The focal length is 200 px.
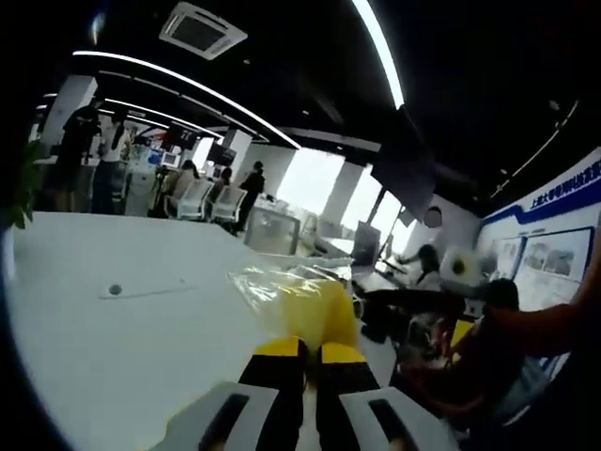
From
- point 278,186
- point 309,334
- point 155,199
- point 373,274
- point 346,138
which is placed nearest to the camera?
point 309,334

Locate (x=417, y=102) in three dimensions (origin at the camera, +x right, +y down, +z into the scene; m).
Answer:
(1.320, -1.734, 1.739)

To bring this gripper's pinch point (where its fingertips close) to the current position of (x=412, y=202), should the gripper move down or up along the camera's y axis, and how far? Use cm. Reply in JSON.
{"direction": "up", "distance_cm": 24.8}

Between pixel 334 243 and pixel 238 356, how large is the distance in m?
2.03

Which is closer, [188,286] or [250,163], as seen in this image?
[188,286]

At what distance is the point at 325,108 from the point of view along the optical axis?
2833 mm

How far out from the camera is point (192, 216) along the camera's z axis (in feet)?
7.58

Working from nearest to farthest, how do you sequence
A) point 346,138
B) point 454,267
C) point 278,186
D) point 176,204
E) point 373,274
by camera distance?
point 454,267, point 373,274, point 176,204, point 346,138, point 278,186

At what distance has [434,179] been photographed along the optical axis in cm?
91.1

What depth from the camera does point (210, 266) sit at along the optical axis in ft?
2.06

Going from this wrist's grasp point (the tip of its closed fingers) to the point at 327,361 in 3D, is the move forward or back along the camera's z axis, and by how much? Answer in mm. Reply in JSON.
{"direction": "back", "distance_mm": 43}

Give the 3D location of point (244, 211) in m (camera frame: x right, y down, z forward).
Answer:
(-1.156, -0.538, 3.310)

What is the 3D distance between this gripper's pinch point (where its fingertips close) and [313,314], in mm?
11

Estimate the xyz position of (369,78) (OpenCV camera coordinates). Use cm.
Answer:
(73.3, -205.6, 176.8)

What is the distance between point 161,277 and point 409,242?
390.3cm

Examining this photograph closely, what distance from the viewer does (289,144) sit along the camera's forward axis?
16.909 feet

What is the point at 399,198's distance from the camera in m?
0.80

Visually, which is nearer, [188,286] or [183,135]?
[188,286]

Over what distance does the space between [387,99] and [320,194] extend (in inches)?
117.27

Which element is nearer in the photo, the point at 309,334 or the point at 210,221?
the point at 309,334

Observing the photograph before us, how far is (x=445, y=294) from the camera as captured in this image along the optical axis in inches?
9.89

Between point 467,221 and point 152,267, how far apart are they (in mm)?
4299

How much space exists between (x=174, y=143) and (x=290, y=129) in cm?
282.7

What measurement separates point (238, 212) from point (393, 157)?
9.794 ft

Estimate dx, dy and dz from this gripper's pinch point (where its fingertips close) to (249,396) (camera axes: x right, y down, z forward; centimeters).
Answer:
(-1.9, 0.3, -7.3)

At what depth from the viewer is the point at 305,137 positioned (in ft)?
15.79

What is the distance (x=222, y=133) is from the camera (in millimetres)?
5089
